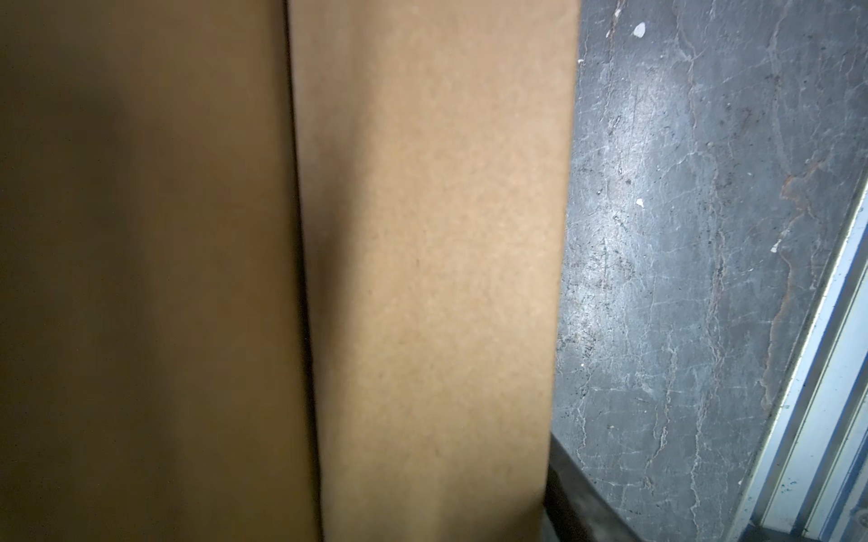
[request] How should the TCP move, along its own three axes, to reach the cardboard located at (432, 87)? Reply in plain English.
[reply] The gripper-frame move from the fingertips to the cardboard located at (432, 87) is 0.1 centimeters right, 8.9 centimeters up and 0.4 centimeters back.
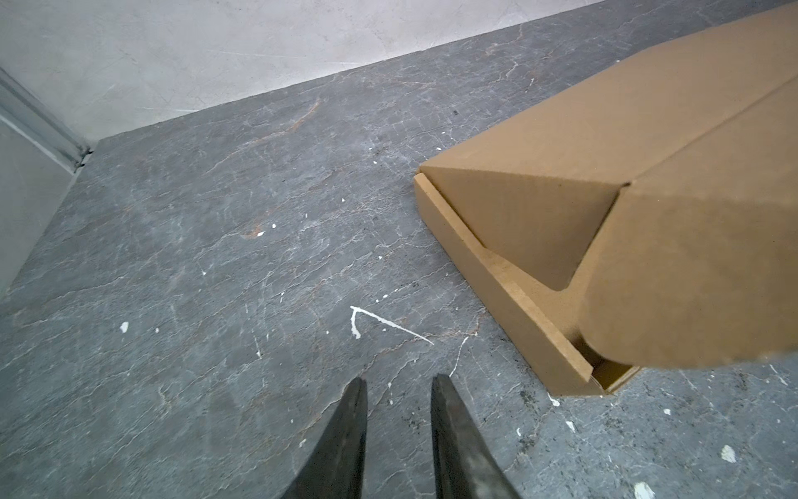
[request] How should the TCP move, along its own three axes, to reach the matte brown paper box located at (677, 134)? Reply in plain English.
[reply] The gripper-frame move from the fingertips to the matte brown paper box is 9.1 centimeters right, 7.5 centimeters up and 3.1 centimeters forward.
